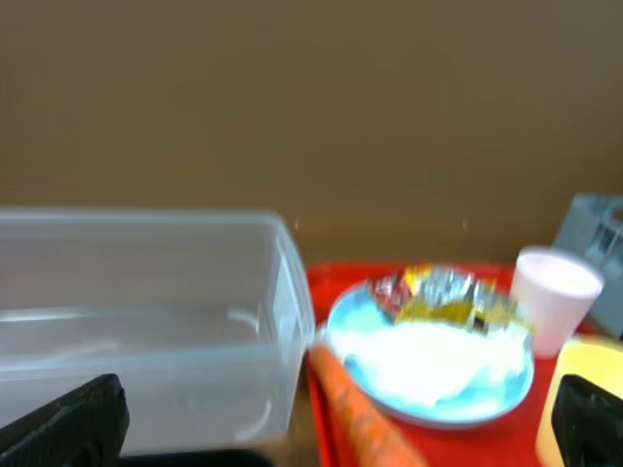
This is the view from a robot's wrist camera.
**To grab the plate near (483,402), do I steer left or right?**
Right.

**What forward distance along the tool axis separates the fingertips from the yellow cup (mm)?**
172 millimeters.

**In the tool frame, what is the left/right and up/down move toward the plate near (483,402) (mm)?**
Right 112 millimeters, down 198 millimeters.

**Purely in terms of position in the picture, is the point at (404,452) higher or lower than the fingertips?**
Lower.

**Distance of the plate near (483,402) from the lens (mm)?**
352 millimeters.

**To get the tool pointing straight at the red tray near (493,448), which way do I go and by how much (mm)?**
Right 111 millimeters, down 209 millimeters.

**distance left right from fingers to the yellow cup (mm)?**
Right 189 millimeters.

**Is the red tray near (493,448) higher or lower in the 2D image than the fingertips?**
Lower.

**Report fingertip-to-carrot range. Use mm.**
198 millimeters.

